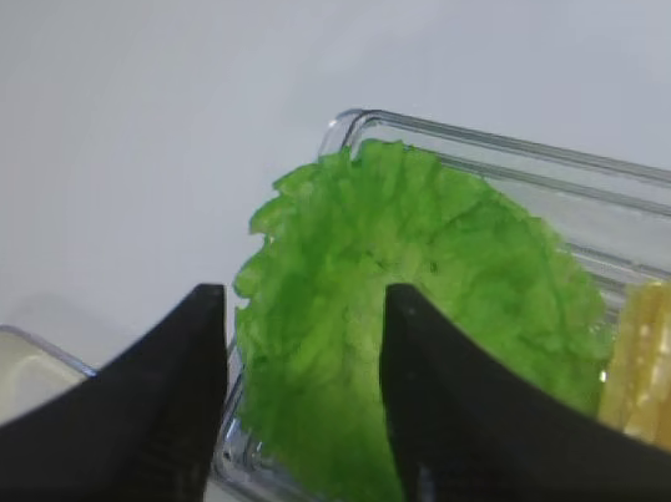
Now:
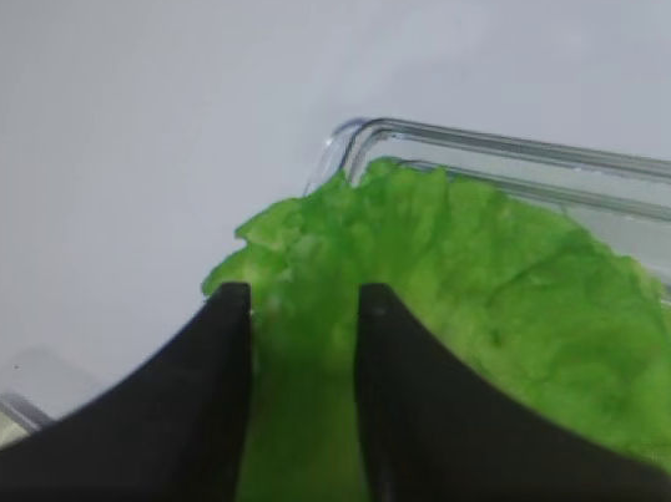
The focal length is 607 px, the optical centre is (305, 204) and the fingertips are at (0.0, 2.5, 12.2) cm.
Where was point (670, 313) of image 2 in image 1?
[564, 257]
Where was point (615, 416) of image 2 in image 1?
[513, 316]
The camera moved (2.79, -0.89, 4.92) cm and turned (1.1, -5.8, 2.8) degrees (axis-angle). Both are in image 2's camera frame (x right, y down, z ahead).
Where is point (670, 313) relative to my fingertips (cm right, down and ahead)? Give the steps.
In image 1: (564, 257)
Lens distortion: small
Without the rotation = (564, 257) rotated by (-1.1, 5.8, -2.8) degrees = (643, 257)
Disparity in y = 257 - 313 = -56 px
Pixels from centre = 257 - 204 = 53 px
Depth = (focal length * move down - pixels from centre * move ahead) / disparity = (607 * (-0.89) - 53 * 4.92) / (-56) = (-540.23 - 260.76) / (-56) = -800.99 / (-56) = 14.3 cm
Right of the camera = (x - centre x) * depth / focal length = (670 - 305) * 14.3 / 607 = 8.6 cm
Down from the camera = (y - centre y) * depth / focal length = (313 - 204) * 14.3 / 607 = 2.6 cm
From the fingertips = (right, down, depth) - fingertips = (8.6, 2.6, 14.3) - (0.0, 2.5, 12.2) = (8.6, 0.1, 2.1) cm
Would closing now pinch that exact spot? no
